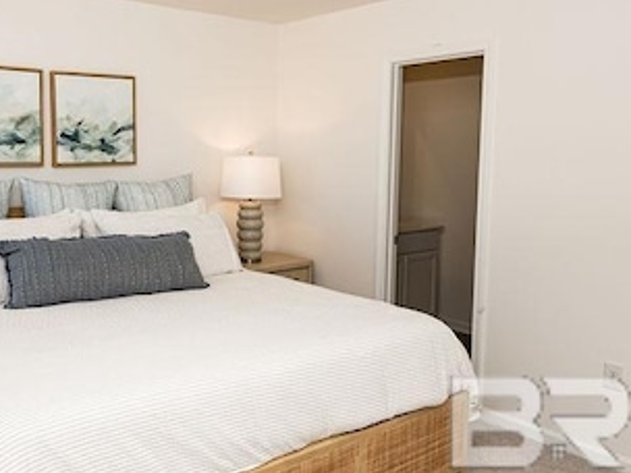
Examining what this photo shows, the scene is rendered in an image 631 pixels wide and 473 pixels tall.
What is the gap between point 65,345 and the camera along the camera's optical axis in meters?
2.10

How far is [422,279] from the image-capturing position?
16.1 ft

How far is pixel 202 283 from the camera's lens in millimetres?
3067

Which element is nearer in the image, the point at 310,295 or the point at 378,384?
the point at 378,384

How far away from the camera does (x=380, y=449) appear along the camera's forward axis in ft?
7.86

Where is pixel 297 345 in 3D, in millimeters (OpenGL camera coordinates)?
(-71, -362, -2233)

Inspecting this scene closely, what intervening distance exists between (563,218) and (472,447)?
3.87ft

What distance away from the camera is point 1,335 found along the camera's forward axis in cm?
216

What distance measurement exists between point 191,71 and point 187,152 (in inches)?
20.6

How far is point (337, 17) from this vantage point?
419cm

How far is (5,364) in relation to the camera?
1.88m

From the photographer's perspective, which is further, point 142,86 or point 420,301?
point 420,301

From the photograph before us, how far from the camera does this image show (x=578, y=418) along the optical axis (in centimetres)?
341

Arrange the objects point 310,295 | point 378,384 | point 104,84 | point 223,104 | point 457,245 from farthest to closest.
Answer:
point 457,245
point 223,104
point 104,84
point 310,295
point 378,384

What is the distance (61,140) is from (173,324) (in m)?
1.65

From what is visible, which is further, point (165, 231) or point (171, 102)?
point (171, 102)

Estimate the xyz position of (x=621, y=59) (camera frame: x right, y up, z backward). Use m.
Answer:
(1.29, 0.77, -3.06)

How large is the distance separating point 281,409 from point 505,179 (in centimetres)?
198

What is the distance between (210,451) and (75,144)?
2.30m

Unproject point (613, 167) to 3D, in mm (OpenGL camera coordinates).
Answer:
(1275, 313, -3142)

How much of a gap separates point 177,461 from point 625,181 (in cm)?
232

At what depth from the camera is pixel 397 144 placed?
13.3 feet

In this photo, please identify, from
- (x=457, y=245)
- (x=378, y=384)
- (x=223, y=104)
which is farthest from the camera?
(x=457, y=245)
